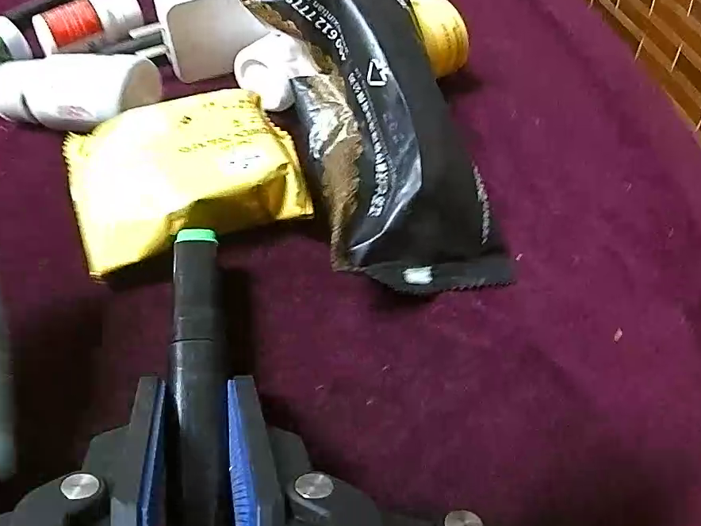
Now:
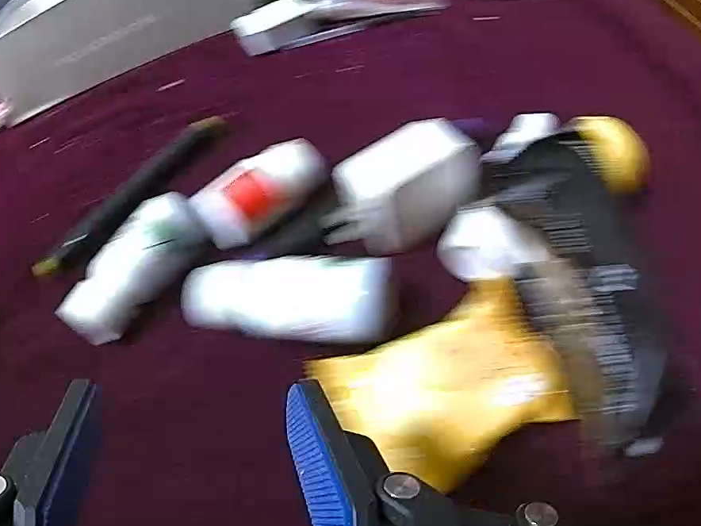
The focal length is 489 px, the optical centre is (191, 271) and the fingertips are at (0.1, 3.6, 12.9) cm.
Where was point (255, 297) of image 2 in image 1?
[38, 86]
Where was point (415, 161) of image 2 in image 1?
out of view
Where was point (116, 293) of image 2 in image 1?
out of view
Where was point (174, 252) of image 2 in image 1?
out of view
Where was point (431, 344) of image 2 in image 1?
[160, 114]
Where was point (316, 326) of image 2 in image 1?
[84, 111]
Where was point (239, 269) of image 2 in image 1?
[34, 64]
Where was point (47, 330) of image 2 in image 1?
out of view
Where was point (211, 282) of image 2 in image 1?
[8, 73]
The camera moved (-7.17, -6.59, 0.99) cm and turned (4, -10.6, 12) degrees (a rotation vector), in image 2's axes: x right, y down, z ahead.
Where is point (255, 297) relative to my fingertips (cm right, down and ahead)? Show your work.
In image 1: (38, 86)
Lens distortion: too large to triangulate
Depth by eye ≈ 19.8 cm
Right of the camera = (x - centre x) · depth / focal length = (255 - 191) · 19.8 / 489 = 2.6 cm
Down from the camera = (y - centre y) · depth / focal length = (297 - 271) · 19.8 / 489 = 1.1 cm
Offset = (right, down, depth) - fingertips = (2.6, 1.1, 19.8) - (0.1, 3.6, 12.9) = (2.5, -2.5, 6.9) cm
Is that point where the fingertips would close? no
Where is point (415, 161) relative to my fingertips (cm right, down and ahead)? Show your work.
In image 1: out of view, so can't triangulate
Depth by eye ≈ 18.1 cm
Right of the camera ≈ 9.1 cm
Down from the camera ≈ -4.5 cm
Offset = (right, down, depth) - fingertips = (9.1, -4.5, 18.1) - (0.1, 3.6, 12.9) = (9.0, -8.1, 5.2) cm
Is that point where the fingertips would close? no
